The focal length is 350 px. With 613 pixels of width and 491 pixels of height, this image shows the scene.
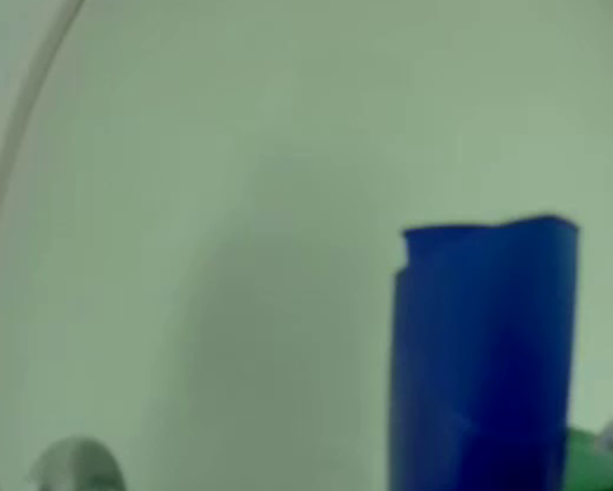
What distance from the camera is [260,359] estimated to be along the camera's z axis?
1.352 ft

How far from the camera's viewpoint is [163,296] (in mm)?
411

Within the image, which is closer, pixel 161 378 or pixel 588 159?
pixel 161 378

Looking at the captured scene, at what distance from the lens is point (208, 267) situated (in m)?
0.426

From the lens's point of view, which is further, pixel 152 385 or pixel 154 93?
pixel 154 93

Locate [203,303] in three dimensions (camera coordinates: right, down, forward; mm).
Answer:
(-115, 60, 416)

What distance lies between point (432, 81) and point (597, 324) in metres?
0.549

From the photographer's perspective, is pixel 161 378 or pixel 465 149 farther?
pixel 465 149

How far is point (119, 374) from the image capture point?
1.262 feet

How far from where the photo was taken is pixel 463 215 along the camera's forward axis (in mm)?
507

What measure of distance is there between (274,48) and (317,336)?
1.253 feet

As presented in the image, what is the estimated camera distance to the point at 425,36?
0.561 m

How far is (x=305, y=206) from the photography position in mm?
462

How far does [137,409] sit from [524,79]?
31.30 inches

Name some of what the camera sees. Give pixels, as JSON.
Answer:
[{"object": "blue tube", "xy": [486, 466]}]

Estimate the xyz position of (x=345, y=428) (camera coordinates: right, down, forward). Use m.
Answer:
(0.038, 0.224, 0.409)

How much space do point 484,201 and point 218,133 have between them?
1.252 ft

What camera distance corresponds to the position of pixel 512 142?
0.560 metres
